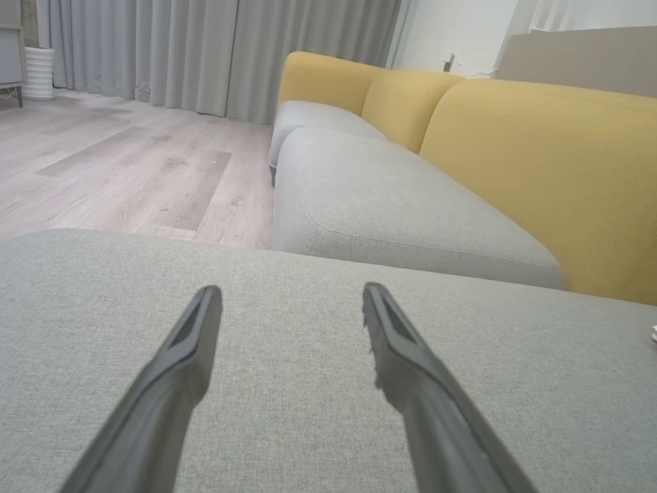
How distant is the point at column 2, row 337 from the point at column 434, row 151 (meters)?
about 1.55 m
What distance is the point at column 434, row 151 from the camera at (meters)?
about 1.56 m
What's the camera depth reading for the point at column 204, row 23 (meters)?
about 3.20 m
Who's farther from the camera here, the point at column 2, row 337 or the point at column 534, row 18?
the point at column 534, row 18
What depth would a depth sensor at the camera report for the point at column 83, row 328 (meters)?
about 0.26 m
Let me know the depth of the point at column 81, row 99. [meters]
about 2.96 m
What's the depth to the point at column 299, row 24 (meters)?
about 3.35 m
